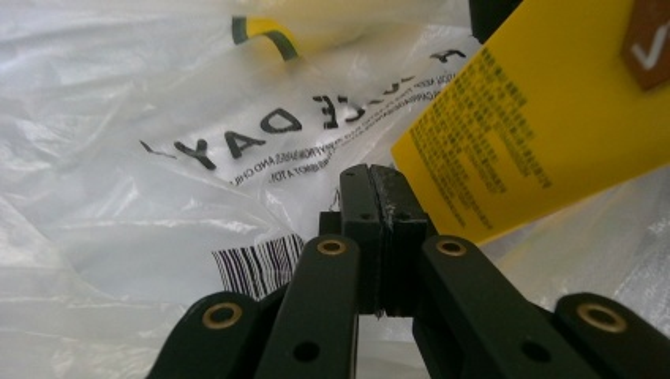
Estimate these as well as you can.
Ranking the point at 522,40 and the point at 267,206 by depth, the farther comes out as the point at 267,206.
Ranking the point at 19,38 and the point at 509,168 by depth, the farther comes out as the point at 19,38.
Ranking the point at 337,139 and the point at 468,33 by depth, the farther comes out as the point at 468,33.
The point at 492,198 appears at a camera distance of 84 millimetres.
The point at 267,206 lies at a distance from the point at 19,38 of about 109 millimetres.
